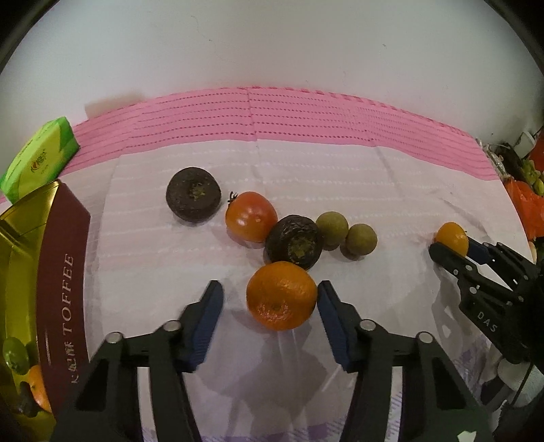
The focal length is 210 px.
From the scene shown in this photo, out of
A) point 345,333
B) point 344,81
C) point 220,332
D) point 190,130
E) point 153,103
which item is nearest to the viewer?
point 345,333

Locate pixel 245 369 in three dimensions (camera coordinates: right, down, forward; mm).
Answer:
(-15, 82, 105)

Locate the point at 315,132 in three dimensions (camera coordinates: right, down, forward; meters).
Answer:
(0.052, -0.115, 0.221)

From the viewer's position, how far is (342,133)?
226 mm

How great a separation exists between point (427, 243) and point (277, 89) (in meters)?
0.288

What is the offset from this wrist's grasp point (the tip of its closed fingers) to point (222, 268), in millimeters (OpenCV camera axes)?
(-32, -10, 5)

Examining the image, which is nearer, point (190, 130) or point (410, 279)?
point (410, 279)

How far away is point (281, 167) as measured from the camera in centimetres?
18.5

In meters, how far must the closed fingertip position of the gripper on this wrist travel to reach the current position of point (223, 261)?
0.035

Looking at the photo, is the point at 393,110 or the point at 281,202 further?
the point at 393,110

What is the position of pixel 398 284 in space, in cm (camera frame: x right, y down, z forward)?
(10.0, 4.2, 13.9)

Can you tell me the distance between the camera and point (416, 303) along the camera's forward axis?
0.132 meters

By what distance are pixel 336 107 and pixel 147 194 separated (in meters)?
0.276

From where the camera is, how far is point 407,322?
0.124 meters

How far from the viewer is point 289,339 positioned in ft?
0.382

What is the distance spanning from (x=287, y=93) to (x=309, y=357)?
32.2cm

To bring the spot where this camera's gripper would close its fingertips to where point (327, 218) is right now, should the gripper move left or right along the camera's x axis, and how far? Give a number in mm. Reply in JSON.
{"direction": "right", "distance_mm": 38}

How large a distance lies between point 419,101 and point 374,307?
433 millimetres

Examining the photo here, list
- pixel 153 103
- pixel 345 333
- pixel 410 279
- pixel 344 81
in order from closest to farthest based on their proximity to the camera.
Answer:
pixel 345 333 < pixel 410 279 < pixel 153 103 < pixel 344 81

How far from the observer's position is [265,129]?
21.3 cm

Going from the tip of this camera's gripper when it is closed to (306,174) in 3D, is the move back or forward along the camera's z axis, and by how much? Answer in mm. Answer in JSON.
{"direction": "forward", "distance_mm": 53}

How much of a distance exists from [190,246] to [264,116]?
17.9 centimetres

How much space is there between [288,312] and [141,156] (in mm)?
206

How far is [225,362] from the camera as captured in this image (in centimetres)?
10.6

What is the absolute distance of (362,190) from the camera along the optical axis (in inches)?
7.17

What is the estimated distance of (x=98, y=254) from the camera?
0.127m

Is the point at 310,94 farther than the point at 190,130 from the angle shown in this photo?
Yes
